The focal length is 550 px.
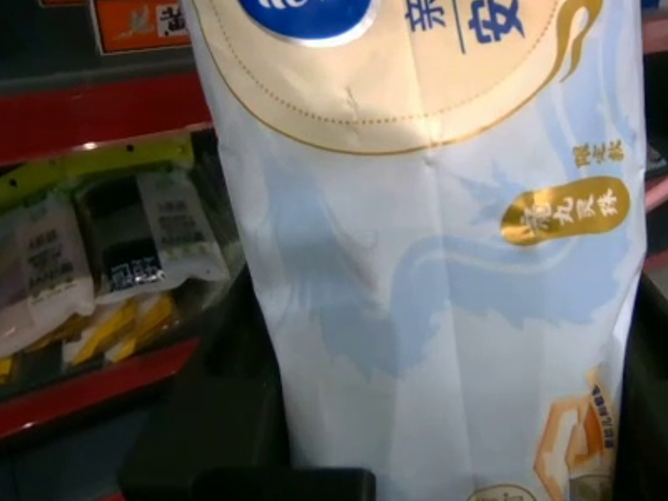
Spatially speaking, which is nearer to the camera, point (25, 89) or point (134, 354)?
point (25, 89)

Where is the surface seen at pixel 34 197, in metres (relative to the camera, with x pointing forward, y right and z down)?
(0.678, -0.356, -0.063)

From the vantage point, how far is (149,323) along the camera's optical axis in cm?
65.8

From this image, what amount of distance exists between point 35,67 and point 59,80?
0.017 m

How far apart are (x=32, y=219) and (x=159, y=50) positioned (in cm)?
39.6

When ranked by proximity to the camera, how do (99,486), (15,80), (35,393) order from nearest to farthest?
(15,80) → (35,393) → (99,486)

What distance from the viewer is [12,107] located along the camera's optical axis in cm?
32.9

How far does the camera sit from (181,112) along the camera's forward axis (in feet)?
1.209

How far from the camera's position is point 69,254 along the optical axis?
64.9 cm

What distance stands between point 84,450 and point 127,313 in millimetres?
453

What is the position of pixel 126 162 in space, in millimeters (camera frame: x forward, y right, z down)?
(686, -254, -107)

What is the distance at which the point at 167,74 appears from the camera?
14.05 inches

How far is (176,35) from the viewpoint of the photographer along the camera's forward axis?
36.5cm

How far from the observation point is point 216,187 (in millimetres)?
728

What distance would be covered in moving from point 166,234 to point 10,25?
0.323 metres

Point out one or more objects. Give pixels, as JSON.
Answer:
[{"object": "tall bag", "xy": [423, 232]}]

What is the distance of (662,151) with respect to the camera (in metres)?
1.018

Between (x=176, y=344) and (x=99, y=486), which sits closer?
(x=176, y=344)
